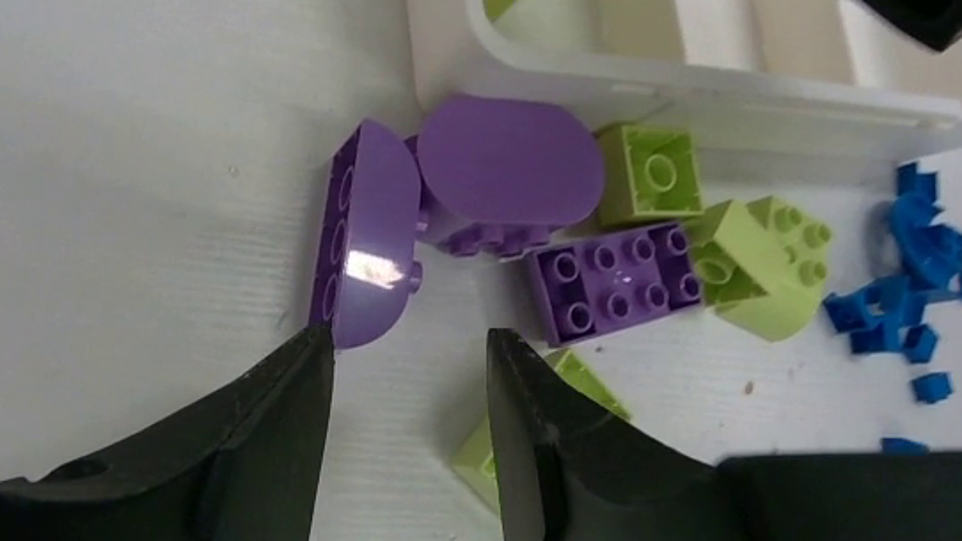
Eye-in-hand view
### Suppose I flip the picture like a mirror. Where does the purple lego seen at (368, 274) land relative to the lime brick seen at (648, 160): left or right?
right

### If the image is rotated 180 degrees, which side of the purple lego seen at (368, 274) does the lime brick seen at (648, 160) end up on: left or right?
left

